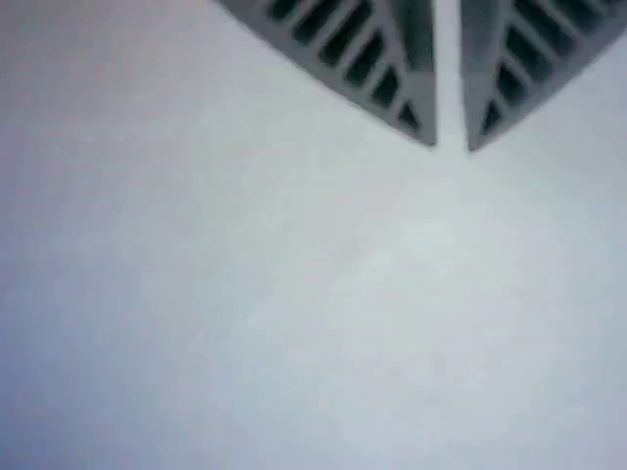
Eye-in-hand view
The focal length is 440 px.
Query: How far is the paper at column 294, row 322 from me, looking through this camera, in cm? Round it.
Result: roughly 16cm
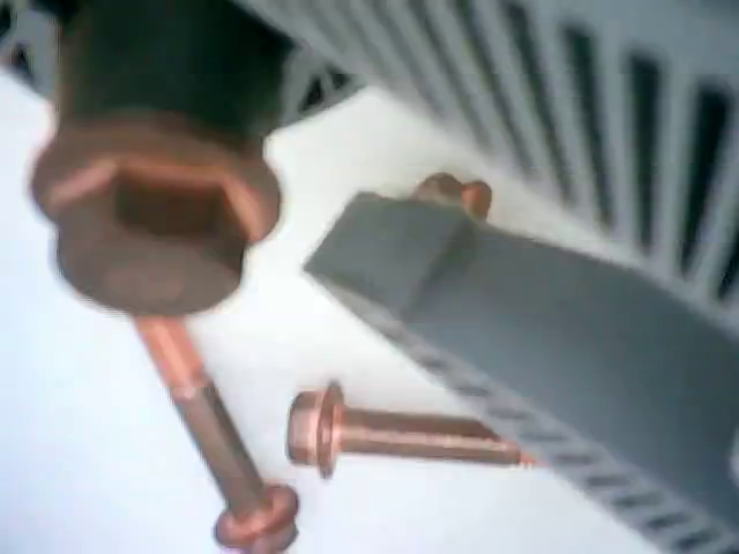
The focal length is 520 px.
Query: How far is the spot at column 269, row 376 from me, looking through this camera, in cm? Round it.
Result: roughly 23cm
